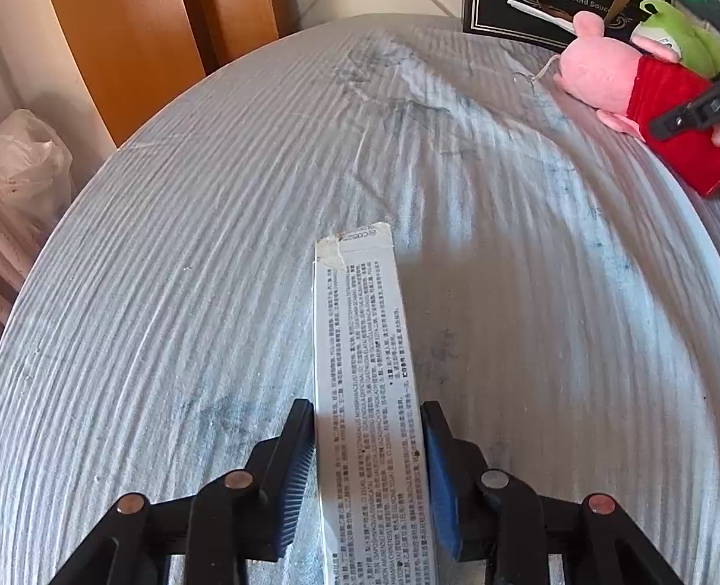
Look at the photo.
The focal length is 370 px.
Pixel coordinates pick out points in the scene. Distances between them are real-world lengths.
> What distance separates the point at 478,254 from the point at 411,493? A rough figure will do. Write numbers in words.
Eleven centimetres.
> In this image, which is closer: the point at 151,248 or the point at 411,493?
The point at 411,493.
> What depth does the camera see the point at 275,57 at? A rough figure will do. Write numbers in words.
Thirty-four centimetres.
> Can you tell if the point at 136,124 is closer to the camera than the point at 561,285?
No.
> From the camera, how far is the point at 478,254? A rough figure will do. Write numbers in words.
Fifteen centimetres.
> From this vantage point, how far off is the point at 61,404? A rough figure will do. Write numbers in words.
Thirteen centimetres.
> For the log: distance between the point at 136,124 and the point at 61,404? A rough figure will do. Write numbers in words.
Sixty-four centimetres.
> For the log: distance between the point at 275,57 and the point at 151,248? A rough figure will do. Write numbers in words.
Twenty-nine centimetres.
